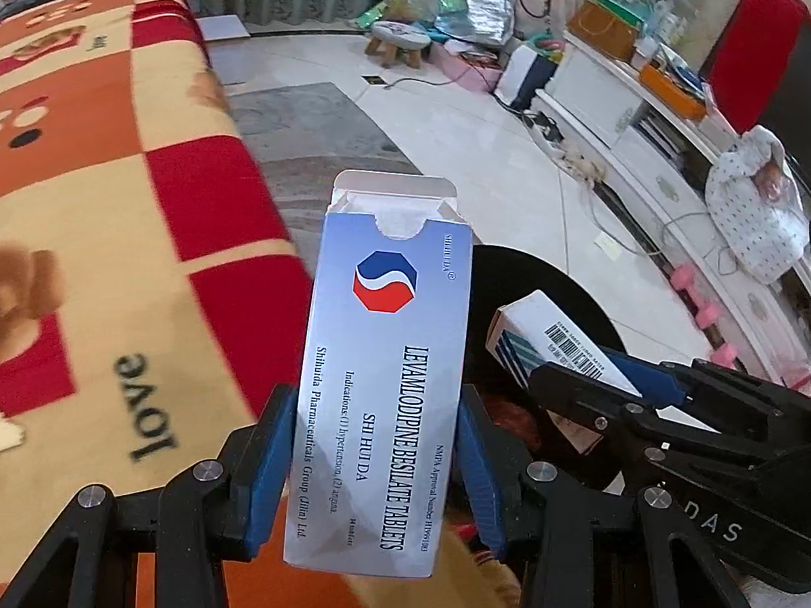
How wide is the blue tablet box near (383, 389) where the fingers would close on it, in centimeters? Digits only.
4.3

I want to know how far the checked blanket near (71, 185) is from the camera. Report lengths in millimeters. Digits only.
228

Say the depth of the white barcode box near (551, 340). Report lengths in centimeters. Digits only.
15.3

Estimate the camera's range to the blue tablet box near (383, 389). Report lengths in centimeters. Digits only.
10.5

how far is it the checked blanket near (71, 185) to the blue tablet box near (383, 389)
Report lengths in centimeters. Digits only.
27.8

